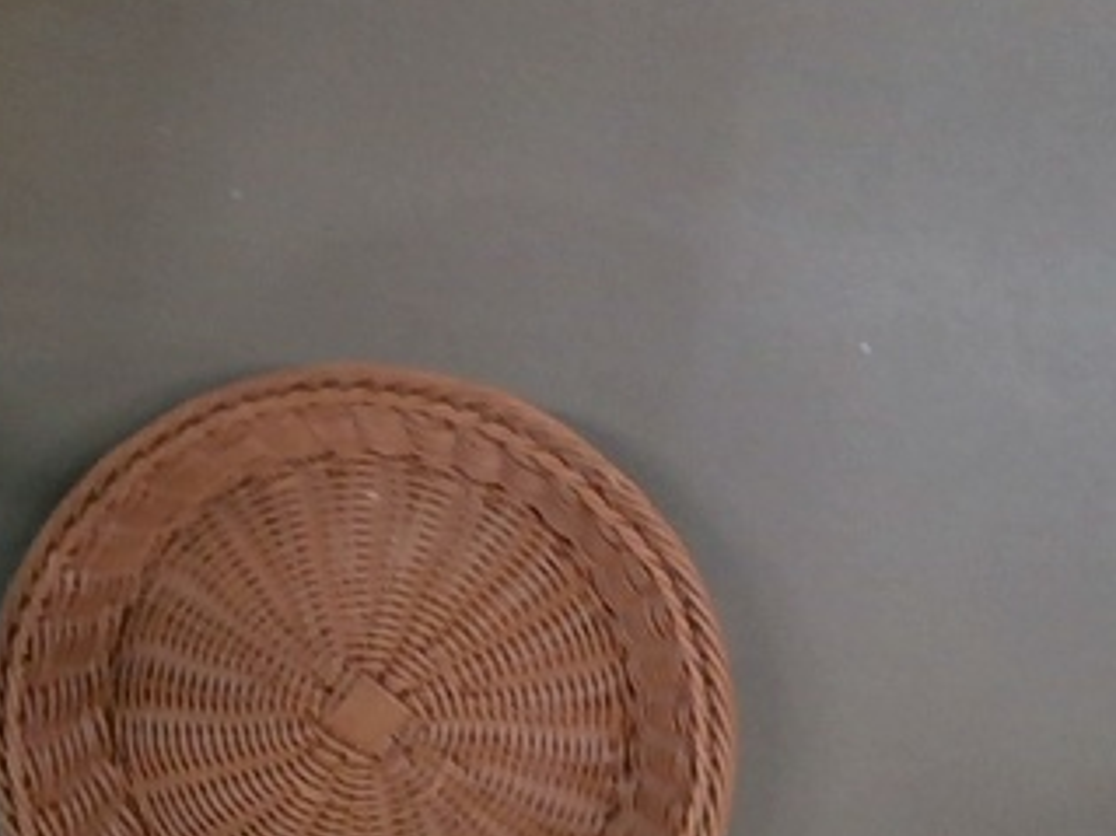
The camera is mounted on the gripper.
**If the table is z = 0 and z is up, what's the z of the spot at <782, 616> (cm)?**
0.0

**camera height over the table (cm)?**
56.5

